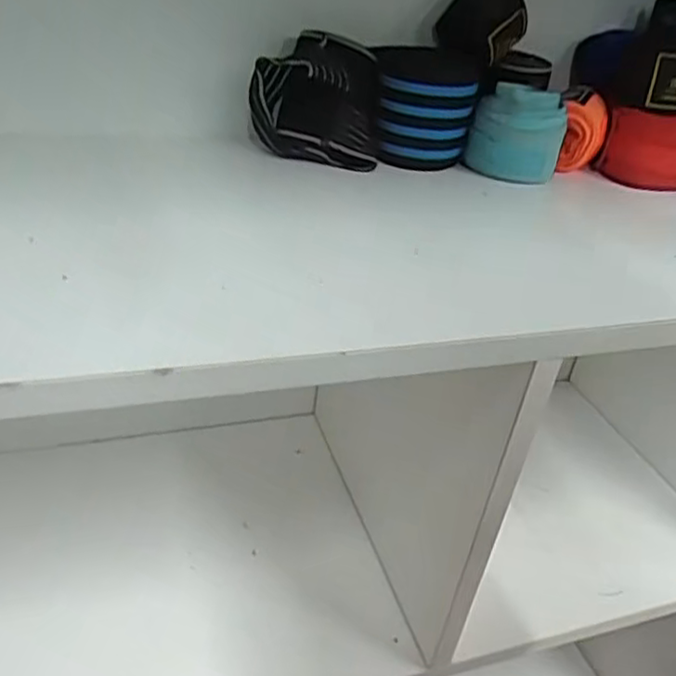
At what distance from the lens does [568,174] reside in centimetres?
56.2

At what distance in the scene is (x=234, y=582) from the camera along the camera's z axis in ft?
1.86

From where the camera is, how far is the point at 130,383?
27.7cm

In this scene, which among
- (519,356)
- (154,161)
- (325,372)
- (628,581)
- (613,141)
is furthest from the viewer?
(628,581)

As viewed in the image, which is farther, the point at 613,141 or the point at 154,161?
the point at 613,141

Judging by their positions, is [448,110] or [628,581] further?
[628,581]

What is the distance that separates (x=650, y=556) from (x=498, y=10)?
0.51 m

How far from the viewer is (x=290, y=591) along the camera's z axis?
1.873 feet

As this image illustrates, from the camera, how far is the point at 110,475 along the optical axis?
56.8cm

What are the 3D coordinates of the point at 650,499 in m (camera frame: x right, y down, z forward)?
(0.319, 0.164, 0.676)

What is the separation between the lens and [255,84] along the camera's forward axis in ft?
1.59

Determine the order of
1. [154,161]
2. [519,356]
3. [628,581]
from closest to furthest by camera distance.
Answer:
[519,356] < [154,161] < [628,581]

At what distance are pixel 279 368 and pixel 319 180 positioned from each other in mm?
254

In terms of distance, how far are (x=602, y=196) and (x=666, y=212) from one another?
0.173 feet

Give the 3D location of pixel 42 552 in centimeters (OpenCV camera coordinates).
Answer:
(-23.9, 17.3, 53.6)

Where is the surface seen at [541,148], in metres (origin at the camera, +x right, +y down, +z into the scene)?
(0.160, -0.149, 0.519)

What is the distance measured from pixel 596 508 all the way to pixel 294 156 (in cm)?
45.1

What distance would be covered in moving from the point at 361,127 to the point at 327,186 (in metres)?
0.05

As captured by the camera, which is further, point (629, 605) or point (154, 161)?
point (629, 605)

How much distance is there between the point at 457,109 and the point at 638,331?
0.24 meters

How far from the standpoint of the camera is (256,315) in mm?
550

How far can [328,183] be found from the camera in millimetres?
512

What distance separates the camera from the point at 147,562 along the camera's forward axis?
22.03 inches
